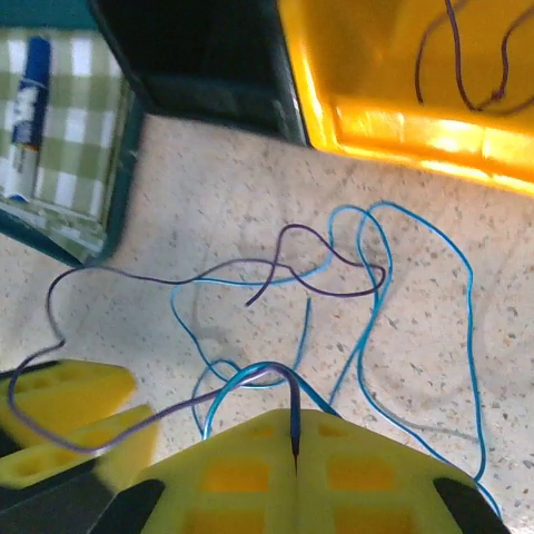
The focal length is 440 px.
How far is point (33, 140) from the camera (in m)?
0.348
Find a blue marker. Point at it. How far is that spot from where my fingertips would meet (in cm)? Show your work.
Where the fingertips would meet: pixel (297, 433), depth: about 9.3 cm
Blue marker: pixel (33, 94), depth: about 34.0 cm
Forward = object depth - fingertip depth = 34.0 - 9.3 = 24.7 cm
Right of the fingertips: about -20.4 cm
Down from the fingertips: about -17.5 cm
Distance = sqrt(forward^2 + right^2 + down^2) = sqrt(24.7^2 + (-20.4)^2 + (-17.5)^2) = 36.5 cm
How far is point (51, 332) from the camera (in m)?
0.362
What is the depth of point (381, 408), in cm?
21.6
